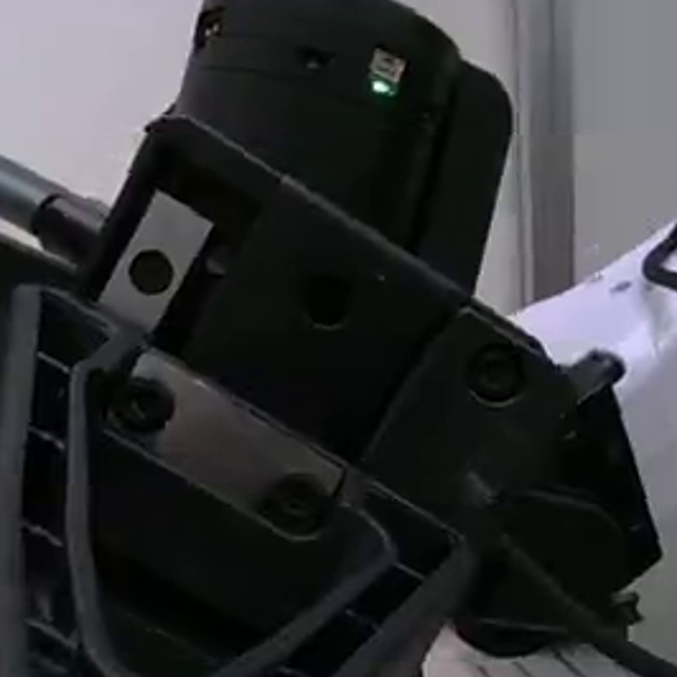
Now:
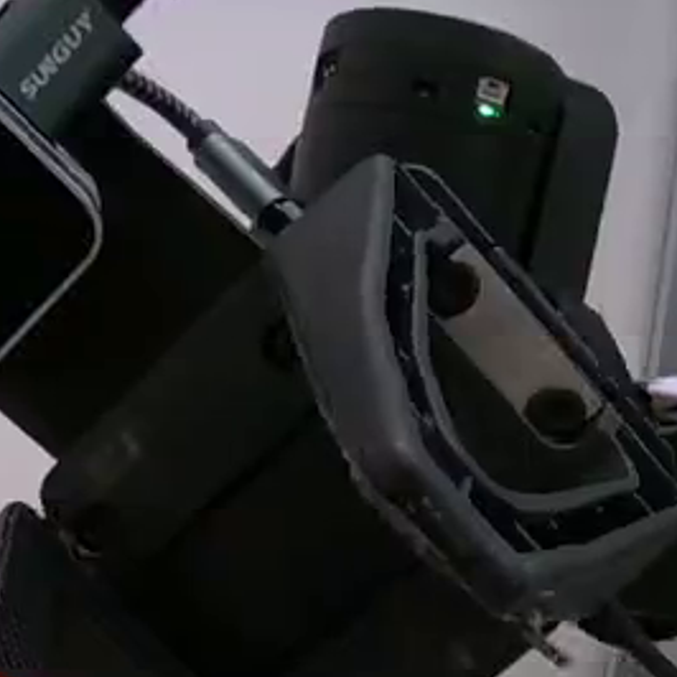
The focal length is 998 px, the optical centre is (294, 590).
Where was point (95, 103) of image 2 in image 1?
moved
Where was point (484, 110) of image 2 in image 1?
moved
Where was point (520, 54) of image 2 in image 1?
moved
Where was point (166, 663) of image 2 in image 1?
moved
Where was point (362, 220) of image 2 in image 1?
moved
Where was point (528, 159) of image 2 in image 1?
moved
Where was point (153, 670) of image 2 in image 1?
moved
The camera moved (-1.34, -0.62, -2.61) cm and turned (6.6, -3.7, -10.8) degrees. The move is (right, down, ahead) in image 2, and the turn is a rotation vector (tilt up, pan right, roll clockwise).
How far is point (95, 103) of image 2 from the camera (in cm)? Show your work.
Same point in image 1: it moved, so can't triangulate
Estimated depth ≈ 14.7 cm
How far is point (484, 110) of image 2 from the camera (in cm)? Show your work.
Same point in image 1: it moved, so can't triangulate
Estimated depth ≈ 20.7 cm
